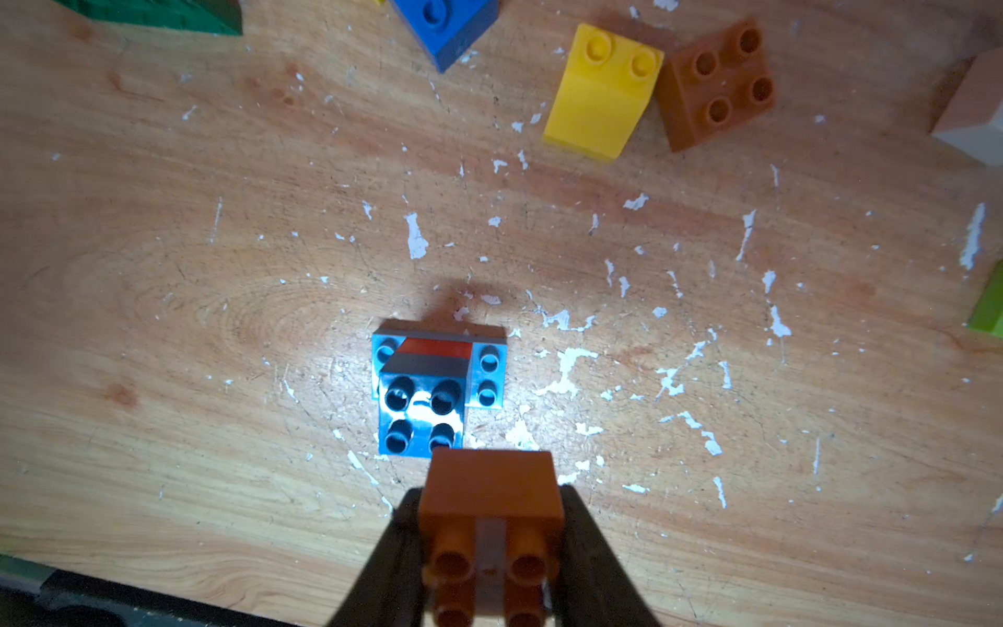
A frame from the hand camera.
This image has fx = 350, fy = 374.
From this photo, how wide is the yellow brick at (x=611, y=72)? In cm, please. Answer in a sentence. A gripper closing on the yellow brick at (x=611, y=72) needs an opening of about 3.1 centimetres.
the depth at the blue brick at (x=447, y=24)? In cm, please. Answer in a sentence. The estimated depth of the blue brick at (x=447, y=24) from the camera is 12.9 centimetres.
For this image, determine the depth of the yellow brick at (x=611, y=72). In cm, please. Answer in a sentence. The camera sees the yellow brick at (x=611, y=72) at a depth of 12.4 centimetres.
